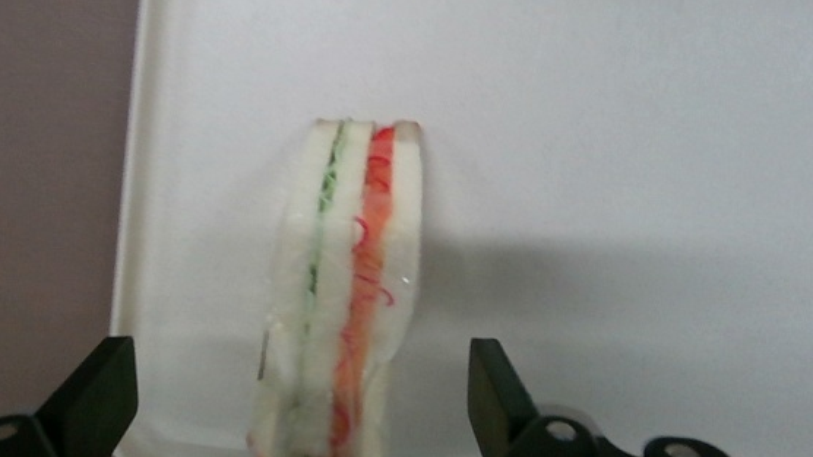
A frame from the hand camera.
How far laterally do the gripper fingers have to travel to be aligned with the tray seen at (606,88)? Right 126 mm.
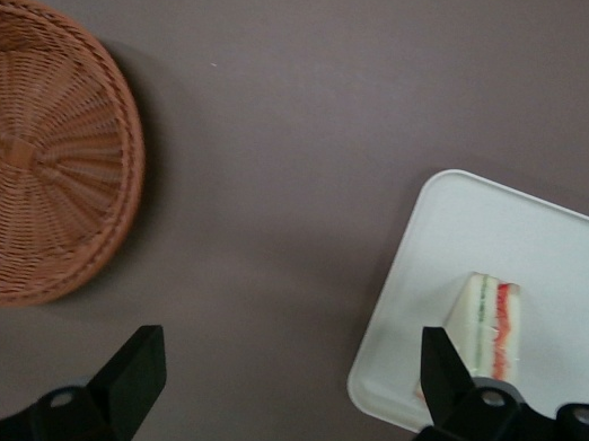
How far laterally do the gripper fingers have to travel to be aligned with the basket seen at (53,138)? Left 267 mm.
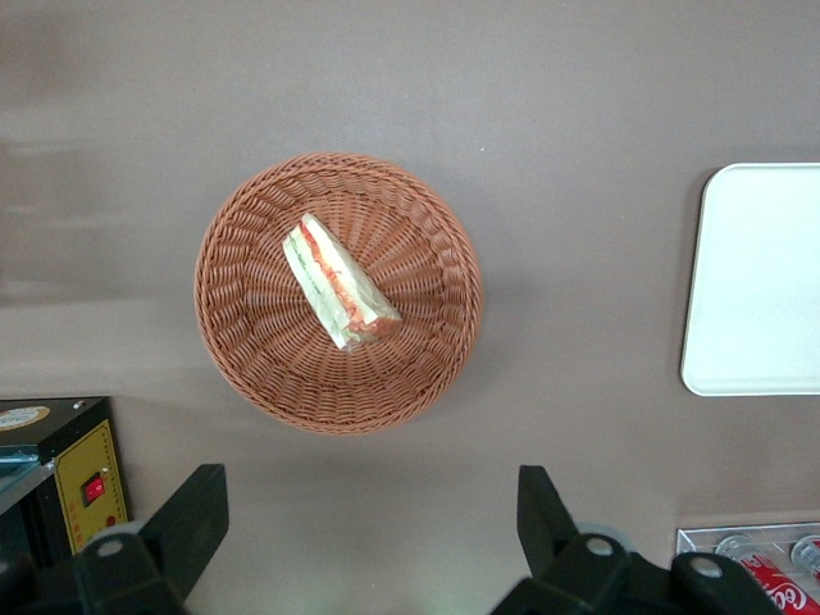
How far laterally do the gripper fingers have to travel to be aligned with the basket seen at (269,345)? Left 147 mm.
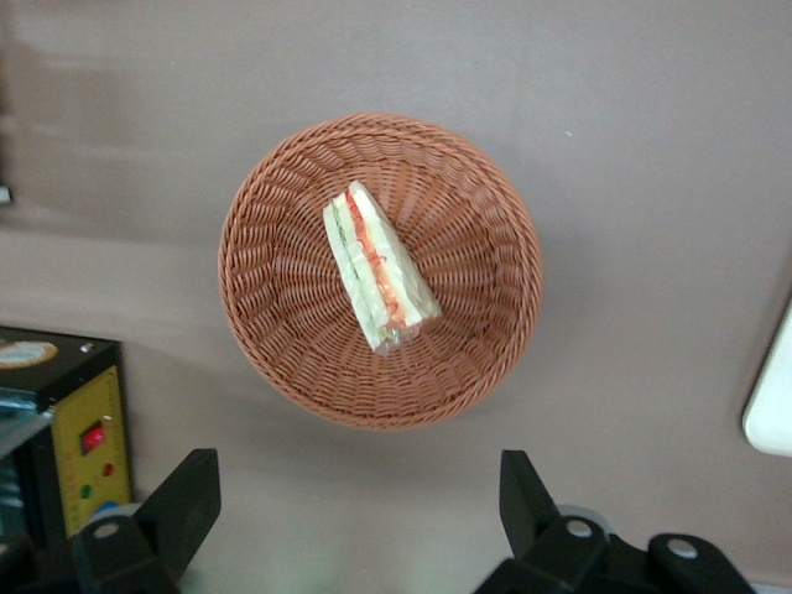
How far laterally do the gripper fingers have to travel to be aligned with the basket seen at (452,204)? Right 63 mm.
